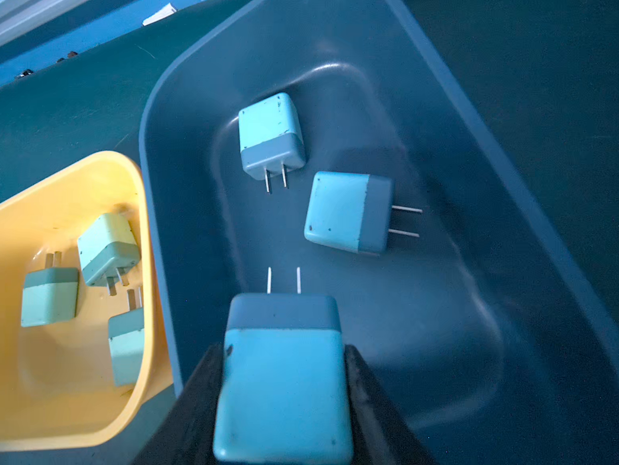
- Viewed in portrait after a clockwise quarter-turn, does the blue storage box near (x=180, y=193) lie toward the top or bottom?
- top
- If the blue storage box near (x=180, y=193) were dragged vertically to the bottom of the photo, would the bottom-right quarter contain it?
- no
